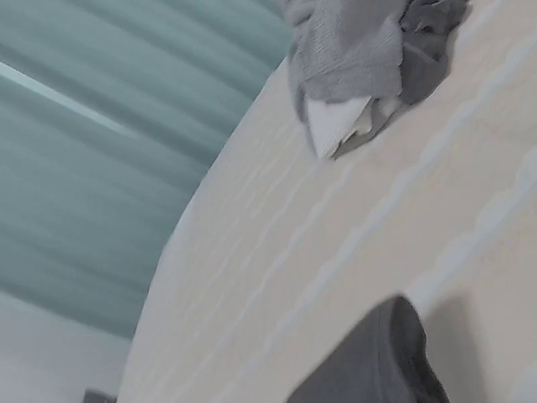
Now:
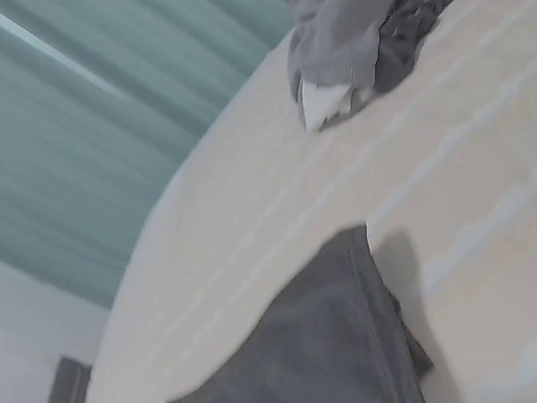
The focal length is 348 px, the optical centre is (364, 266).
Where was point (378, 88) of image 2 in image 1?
[406, 97]
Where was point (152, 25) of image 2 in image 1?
[150, 55]
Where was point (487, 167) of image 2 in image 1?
out of view
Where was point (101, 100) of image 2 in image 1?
[107, 137]
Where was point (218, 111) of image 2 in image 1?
[226, 139]
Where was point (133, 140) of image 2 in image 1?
[143, 175]
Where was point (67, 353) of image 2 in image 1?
[93, 387]
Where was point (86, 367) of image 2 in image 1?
[111, 400]
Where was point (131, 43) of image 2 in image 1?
[130, 76]
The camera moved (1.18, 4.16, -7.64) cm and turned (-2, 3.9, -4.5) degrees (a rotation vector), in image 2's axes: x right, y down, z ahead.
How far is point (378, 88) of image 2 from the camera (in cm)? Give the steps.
Same point in image 1: (406, 97)
Lens distortion: too large to triangulate
Depth ≈ 32.4 cm
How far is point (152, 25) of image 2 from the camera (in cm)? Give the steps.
Same point in image 1: (150, 55)
Lens distortion: too large to triangulate
Depth ≈ 114.6 cm
